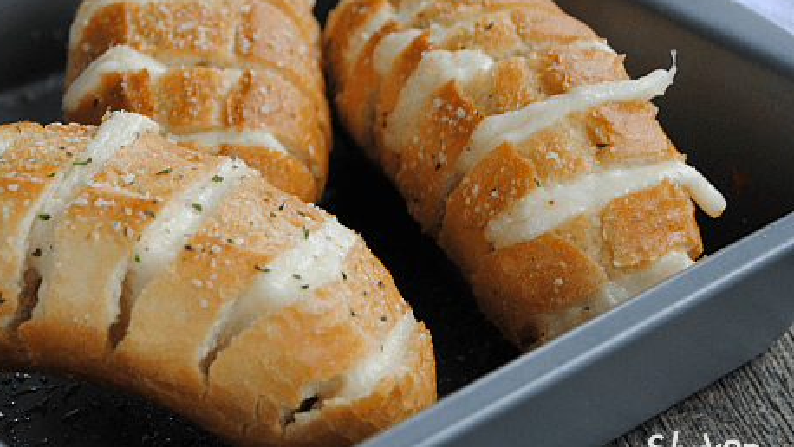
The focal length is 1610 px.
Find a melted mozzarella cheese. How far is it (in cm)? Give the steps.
Location: (592, 200)
Endpoints: (488, 222), (701, 175)
Size in the image = √((701 - 488)² + (222 - 175)²) = 218 px
Actual size ≈ 4.9 cm
Distance = focal length · actual size / size in the image = 1610 · 4.9 / 218 = 36.2 cm
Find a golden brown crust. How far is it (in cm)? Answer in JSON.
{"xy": [123, 279], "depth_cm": 33.1}
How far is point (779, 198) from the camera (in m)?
0.388
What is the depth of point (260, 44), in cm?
39.8
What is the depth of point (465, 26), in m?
0.394
